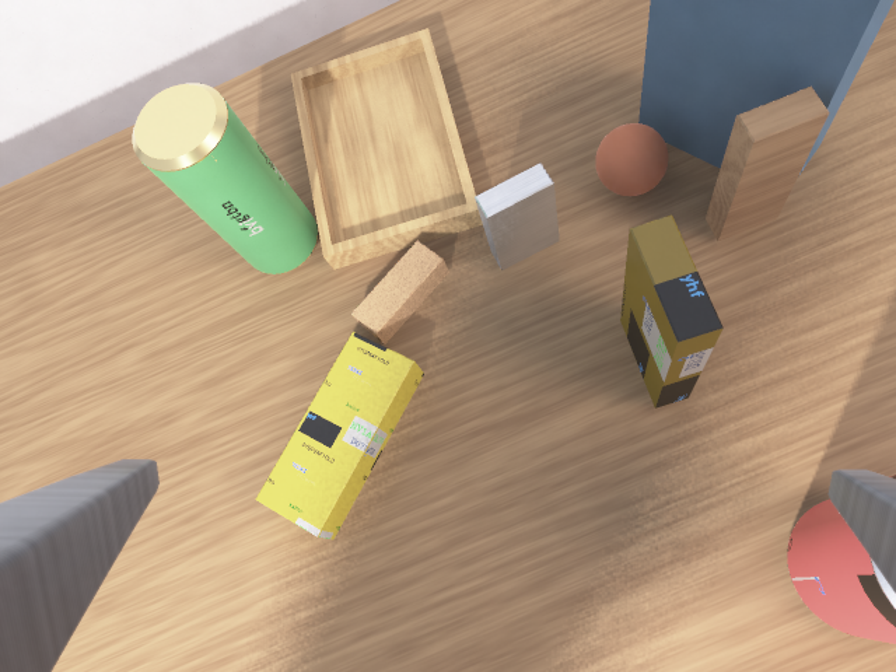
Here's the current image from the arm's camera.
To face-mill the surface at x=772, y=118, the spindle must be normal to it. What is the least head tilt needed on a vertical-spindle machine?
0 degrees
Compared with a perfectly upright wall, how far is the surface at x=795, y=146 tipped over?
0 degrees
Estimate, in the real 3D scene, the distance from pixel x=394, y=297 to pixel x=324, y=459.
4 inches
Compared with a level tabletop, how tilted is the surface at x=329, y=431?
0 degrees
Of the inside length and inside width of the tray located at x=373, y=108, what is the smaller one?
4 inches
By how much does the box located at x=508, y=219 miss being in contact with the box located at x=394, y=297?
1 inch
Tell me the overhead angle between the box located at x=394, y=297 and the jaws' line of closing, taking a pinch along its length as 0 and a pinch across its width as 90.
49 degrees
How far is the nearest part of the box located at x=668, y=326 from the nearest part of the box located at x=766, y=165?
2 inches
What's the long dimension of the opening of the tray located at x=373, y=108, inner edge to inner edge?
5 inches
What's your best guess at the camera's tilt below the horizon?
67 degrees
